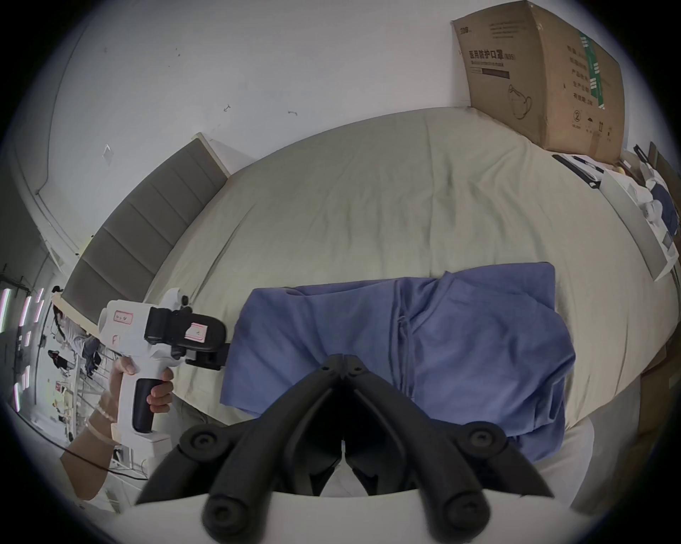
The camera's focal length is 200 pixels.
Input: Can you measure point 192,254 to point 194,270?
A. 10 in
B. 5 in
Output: B
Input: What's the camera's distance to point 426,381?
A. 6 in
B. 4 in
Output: A
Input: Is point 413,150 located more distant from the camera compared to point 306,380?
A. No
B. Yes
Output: B
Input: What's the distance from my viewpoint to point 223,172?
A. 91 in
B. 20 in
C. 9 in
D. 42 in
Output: D
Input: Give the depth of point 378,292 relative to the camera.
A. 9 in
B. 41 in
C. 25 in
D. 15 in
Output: A
